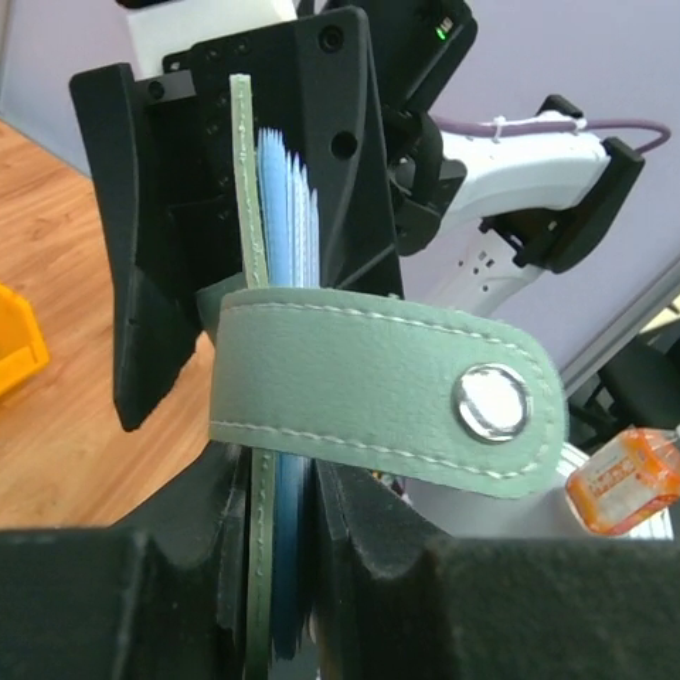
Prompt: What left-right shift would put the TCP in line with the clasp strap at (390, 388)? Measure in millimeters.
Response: right 14 mm

